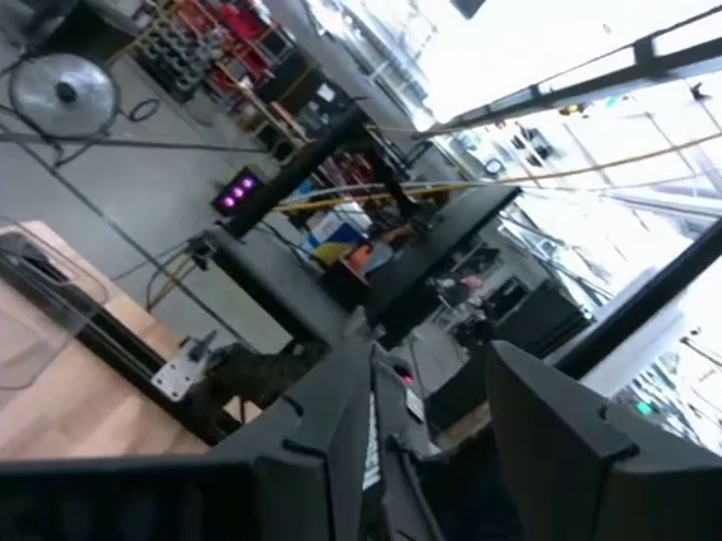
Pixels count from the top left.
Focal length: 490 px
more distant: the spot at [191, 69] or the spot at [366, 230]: The spot at [191, 69].
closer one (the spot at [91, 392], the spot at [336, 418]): The spot at [336, 418].
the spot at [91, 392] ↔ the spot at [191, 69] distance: 482 centimeters.
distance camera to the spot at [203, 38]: 473 centimeters.
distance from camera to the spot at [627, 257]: 415 centimeters.
